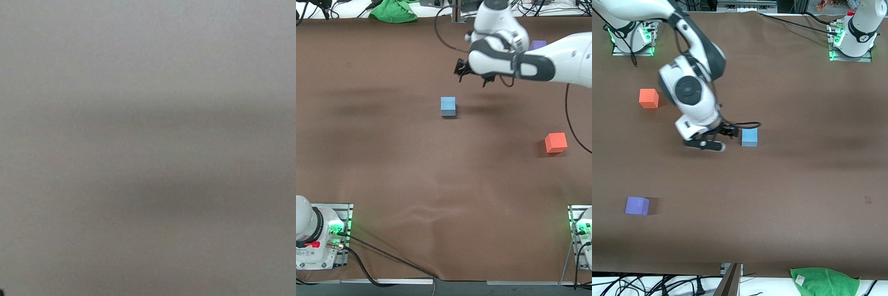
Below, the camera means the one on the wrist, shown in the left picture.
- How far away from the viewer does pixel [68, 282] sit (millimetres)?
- It's 623 mm away.
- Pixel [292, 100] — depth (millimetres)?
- It's 526 mm away.
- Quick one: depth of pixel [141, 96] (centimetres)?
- Depth: 54.6 cm.
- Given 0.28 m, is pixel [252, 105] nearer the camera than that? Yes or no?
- no
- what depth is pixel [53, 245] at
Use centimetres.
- 61.1 cm, roughly.
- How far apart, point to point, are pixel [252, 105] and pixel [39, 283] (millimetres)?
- That's roughly 335 mm.
